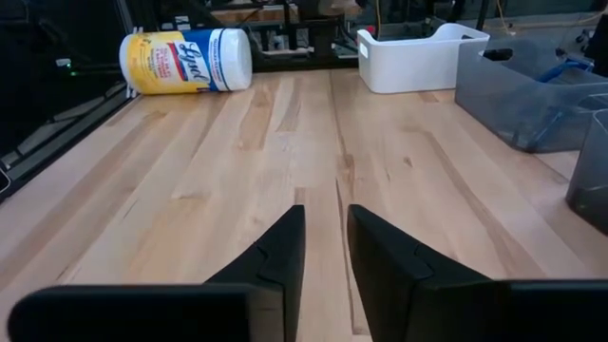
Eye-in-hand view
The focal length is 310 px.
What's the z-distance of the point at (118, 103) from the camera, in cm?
56.4 centimetres
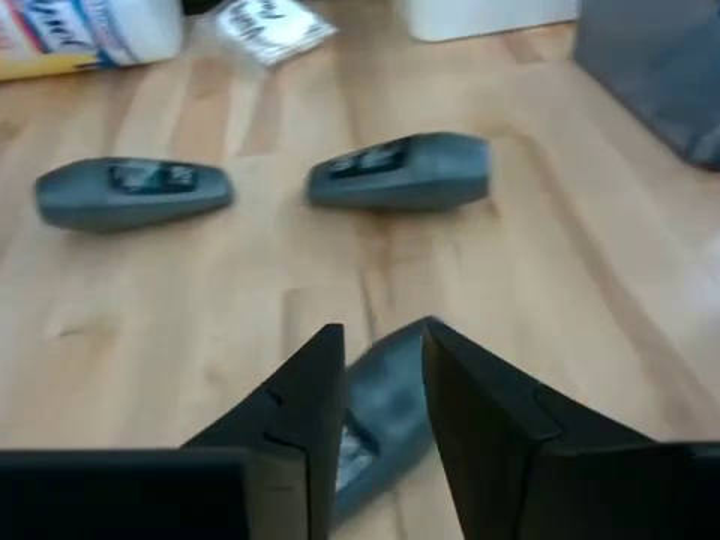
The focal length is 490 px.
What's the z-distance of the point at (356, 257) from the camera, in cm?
27.8 centimetres
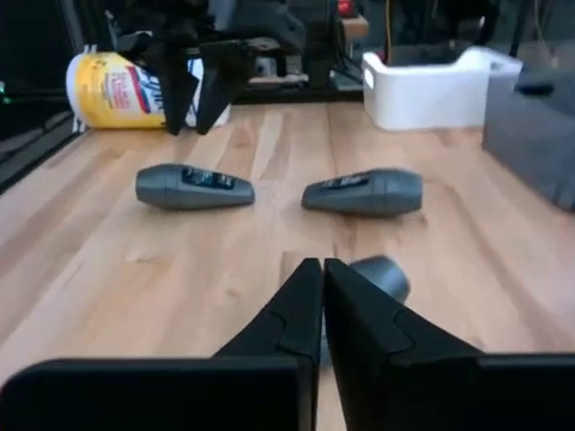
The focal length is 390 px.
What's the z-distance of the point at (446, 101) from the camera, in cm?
51.2 centimetres
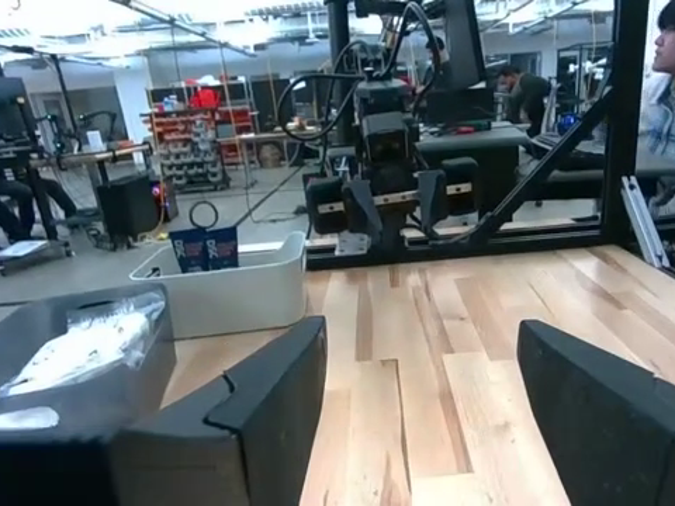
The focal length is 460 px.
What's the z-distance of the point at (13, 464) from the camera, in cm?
3.8 centimetres
